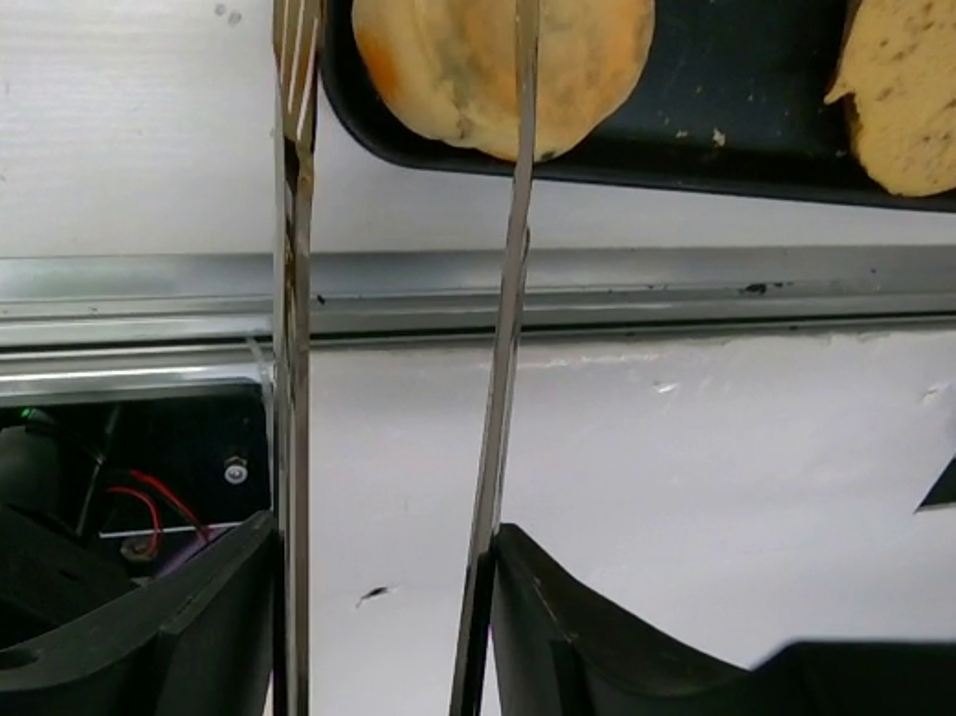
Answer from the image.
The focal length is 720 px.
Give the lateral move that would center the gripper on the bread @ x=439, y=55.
13 mm right or so.
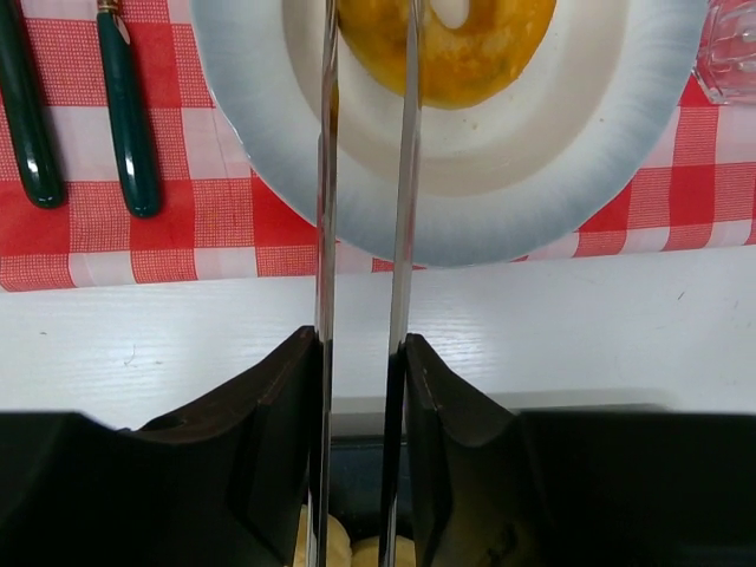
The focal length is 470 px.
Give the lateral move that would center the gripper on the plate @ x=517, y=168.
71 mm right or so.
